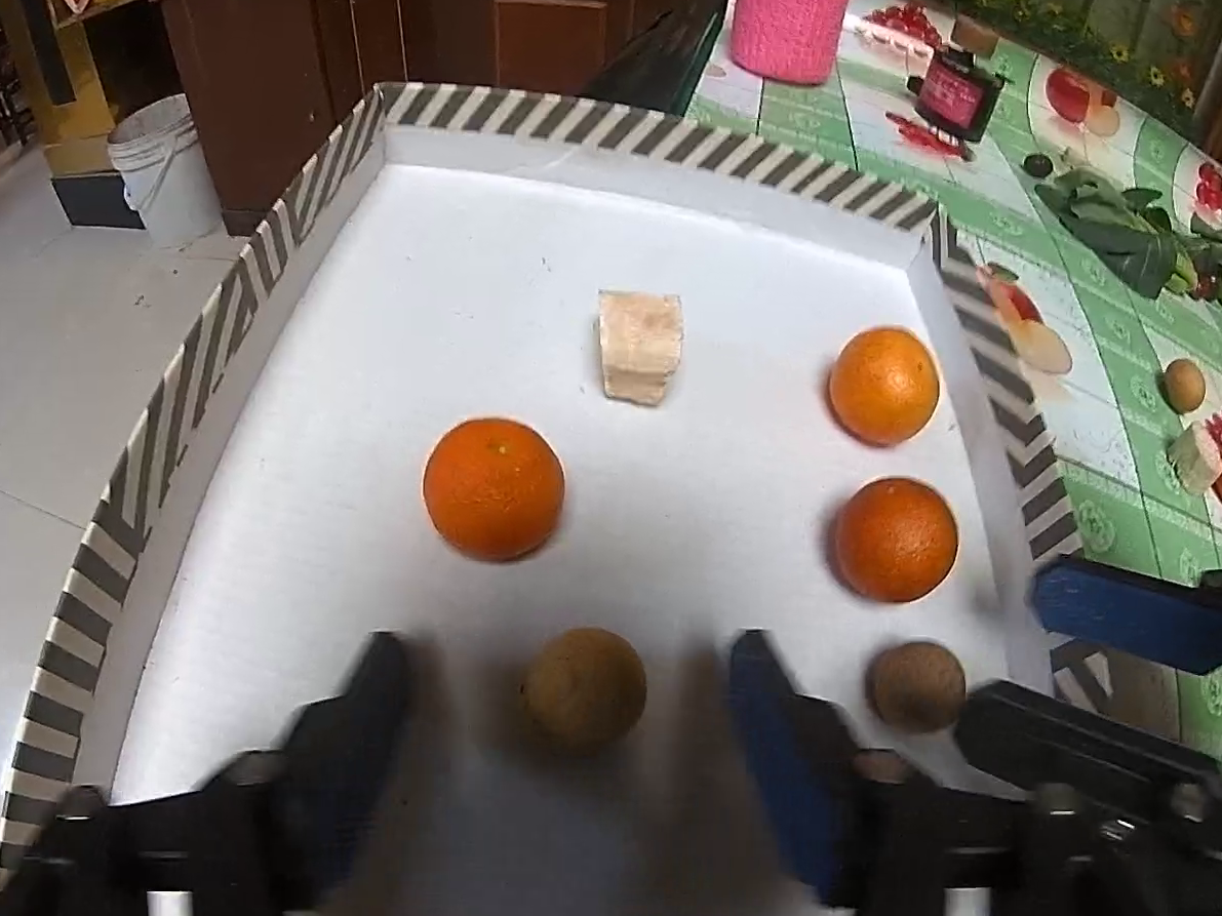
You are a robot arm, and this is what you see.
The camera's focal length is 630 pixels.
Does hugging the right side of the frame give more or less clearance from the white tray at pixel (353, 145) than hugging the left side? more
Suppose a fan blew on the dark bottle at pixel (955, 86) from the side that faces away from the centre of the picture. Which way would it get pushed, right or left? left
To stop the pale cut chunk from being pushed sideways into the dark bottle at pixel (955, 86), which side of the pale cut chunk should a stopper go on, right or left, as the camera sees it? right
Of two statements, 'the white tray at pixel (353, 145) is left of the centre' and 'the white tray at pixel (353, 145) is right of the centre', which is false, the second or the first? the second
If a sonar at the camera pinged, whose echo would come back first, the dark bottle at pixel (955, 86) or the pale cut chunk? the pale cut chunk
